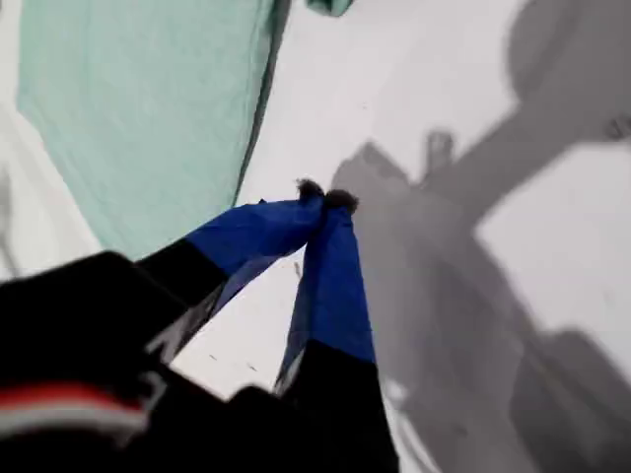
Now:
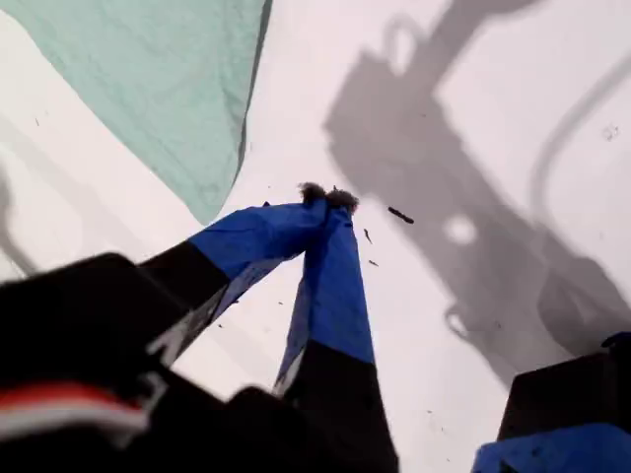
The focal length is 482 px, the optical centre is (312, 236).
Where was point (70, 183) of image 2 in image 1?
[52, 198]
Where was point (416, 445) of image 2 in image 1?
out of view
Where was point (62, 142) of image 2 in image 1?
[48, 155]
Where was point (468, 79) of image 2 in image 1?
[392, 72]
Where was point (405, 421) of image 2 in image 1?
out of view
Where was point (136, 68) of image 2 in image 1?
[99, 76]
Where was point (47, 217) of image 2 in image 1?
[36, 232]
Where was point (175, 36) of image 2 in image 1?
[126, 39]
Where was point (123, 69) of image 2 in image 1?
[90, 78]
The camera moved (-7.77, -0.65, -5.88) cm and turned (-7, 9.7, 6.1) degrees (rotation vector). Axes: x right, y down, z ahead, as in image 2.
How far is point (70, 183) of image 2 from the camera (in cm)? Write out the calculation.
Same point in image 1: (52, 198)
Lens distortion: small
Corrected for the turn = (52, 198) rotated by (7, -9.7, -6.1) degrees = (-77, 166)
Parallax in x = -77 − 70 = -147 px
Pixels from centre = -77 − 312 = -389 px
Depth = (focal length × move right − pixels from centre × move ahead) ÷ parallax = (482 × (-7.77) − (-389) × (-5.88)) ÷ (-147) = (-3745.14 − 2287.32) ÷ (-147) = -6032.46 ÷ (-147) = 41.0 cm
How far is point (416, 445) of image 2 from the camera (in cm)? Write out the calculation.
Same point in image 1: out of view, so can't triangulate
Estimated depth ≈ 30.2 cm
